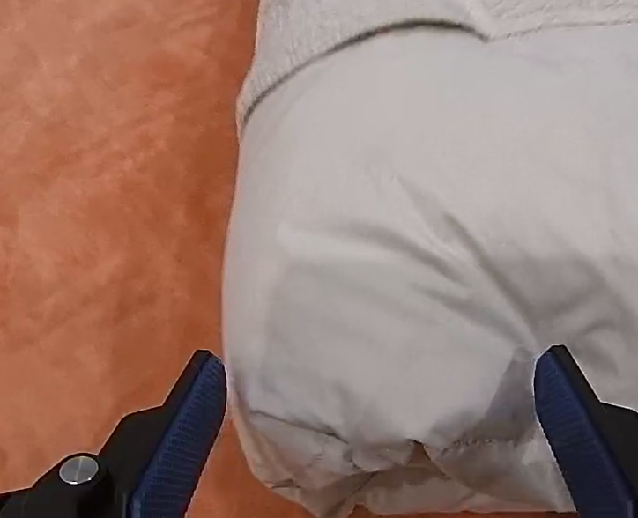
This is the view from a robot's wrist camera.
Question: depth from camera for the surface at (166, 452)
I need it in centimeters. Leave out the unit.
Answer: 8.2

Question: What's the camera depth reading for the surface at (489, 123)? I need it in centimeters. Leave out the unit.
Answer: 13.0

Question: What is the Euclidean distance between the surface at (604, 484) and the surface at (50, 256)? I need it in centimeters. Leave out the unit.
Answer: 25.4

Question: From where this photo was taken, how far away is the surface at (50, 256)? I need it in centimeters. Leave out the unit.
Answer: 25.0

